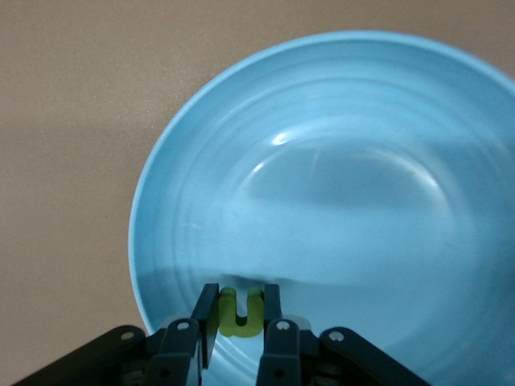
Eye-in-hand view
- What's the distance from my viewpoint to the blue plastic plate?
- 151 millimeters
